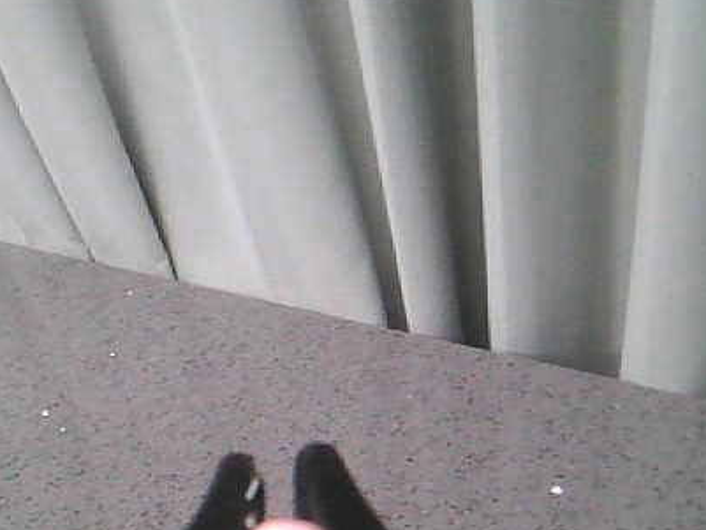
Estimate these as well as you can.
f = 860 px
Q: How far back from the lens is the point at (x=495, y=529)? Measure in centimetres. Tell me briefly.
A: Looking through the camera, the point at (x=495, y=529) is about 47.2 cm away.
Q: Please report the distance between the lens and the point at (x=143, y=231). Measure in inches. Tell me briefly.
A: The estimated depth of the point at (x=143, y=231) from the camera is 27.7 in.
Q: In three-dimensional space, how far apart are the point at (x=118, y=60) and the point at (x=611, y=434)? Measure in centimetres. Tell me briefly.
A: As the crow flies, the point at (x=118, y=60) to the point at (x=611, y=434) is 41.4 cm.
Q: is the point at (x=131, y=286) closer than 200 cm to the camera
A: Yes
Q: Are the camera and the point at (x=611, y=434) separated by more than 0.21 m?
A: Yes
